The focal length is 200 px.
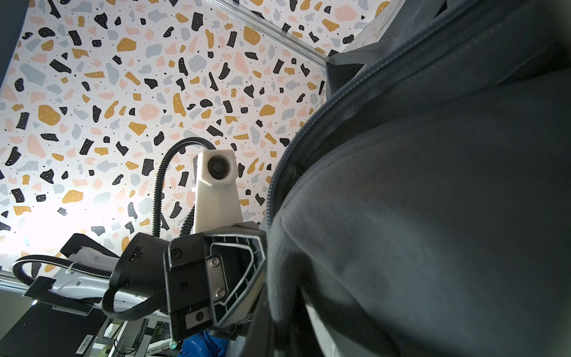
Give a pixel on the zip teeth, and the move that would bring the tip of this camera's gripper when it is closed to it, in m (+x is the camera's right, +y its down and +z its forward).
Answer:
[272,195], offset (-0.004, -0.041, 0.011)

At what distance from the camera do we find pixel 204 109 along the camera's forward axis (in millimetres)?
722

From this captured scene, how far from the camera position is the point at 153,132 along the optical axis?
697 mm

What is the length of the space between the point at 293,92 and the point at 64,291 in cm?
75.6

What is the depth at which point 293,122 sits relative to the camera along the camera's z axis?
78.1 centimetres

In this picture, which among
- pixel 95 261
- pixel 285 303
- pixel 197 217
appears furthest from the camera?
pixel 95 261

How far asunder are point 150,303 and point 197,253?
0.087 meters

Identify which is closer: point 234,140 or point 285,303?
point 285,303

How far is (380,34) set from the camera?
0.434 metres

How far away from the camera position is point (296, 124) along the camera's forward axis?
2.570 ft

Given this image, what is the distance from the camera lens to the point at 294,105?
77.7cm

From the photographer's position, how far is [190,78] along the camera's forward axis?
27.80 inches

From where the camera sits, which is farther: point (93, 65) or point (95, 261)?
point (93, 65)

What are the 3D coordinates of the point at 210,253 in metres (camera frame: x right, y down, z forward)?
(-0.055, 0.055, 0.154)

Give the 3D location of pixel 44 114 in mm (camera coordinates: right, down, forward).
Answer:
(-754, -185, 635)

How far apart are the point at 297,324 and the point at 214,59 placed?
81.8cm

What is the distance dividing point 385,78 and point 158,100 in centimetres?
80.1

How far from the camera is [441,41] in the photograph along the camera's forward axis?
0.072m
